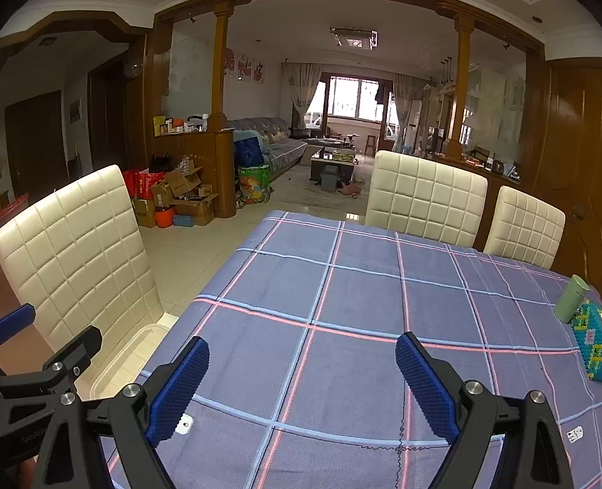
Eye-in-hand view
Looking through the camera, the surface at (299,323) is about 14.7 inches away.
In camera coordinates, the surface at (512,252) has a depth of 27.4 inches.
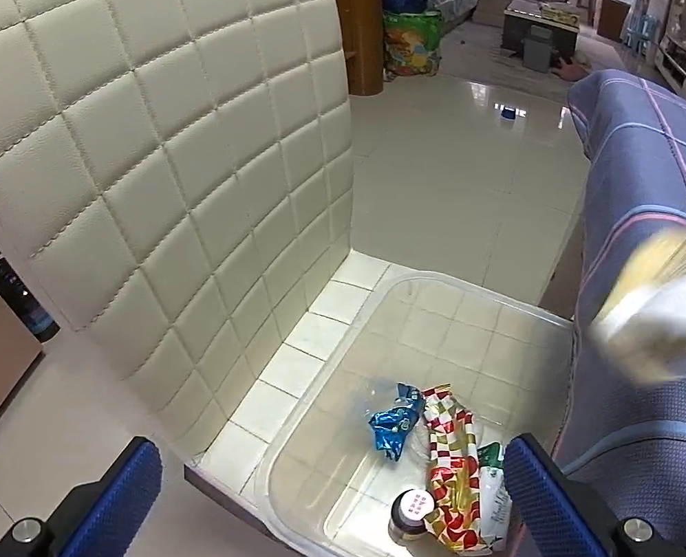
Looking through the camera, the surface at (146,223) is about 11.0 inches away.
In camera coordinates, the surface at (36,386) has a depth of 40.2 inches.
